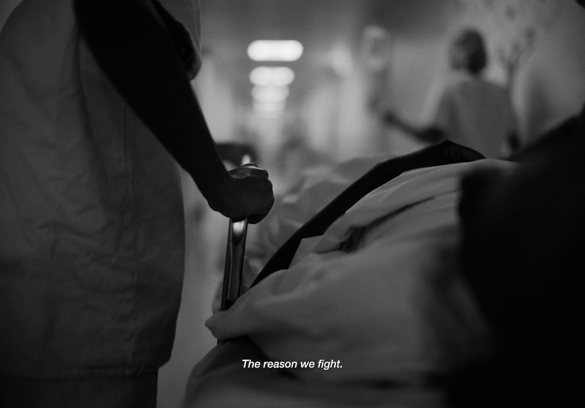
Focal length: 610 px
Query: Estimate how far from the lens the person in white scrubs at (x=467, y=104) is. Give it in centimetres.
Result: Relative to the camera, the person in white scrubs at (x=467, y=104) sits at a depth of 357.7cm.
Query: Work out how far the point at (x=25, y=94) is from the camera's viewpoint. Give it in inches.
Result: From the lens, the point at (x=25, y=94) is about 63.7in away.
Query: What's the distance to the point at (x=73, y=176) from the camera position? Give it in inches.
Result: The point at (x=73, y=176) is at a depth of 63.2in.
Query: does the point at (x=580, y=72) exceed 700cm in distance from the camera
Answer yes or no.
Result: no
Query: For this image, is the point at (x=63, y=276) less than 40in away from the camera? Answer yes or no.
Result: no
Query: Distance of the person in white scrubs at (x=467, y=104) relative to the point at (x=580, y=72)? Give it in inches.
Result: The point at (x=580, y=72) and the person in white scrubs at (x=467, y=104) are 24.9in apart.
